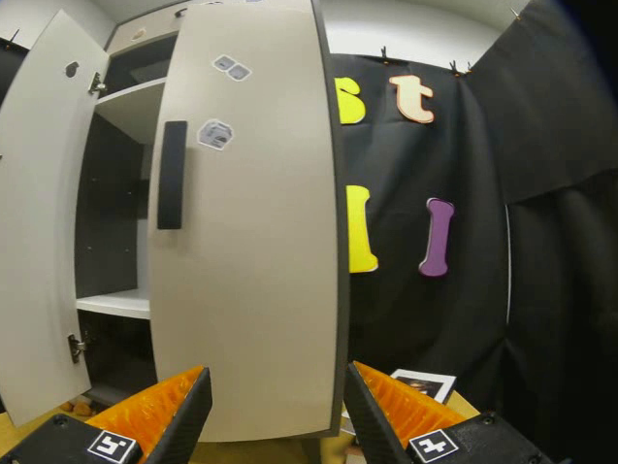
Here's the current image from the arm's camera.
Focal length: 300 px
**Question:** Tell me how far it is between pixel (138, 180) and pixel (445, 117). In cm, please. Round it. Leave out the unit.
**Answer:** 102

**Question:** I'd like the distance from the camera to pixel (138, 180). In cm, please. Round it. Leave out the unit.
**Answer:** 70

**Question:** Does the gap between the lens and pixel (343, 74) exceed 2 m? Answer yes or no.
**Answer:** no

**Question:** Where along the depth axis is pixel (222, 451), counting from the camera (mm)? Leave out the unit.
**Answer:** 380

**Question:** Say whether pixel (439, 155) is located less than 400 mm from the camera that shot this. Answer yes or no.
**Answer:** no

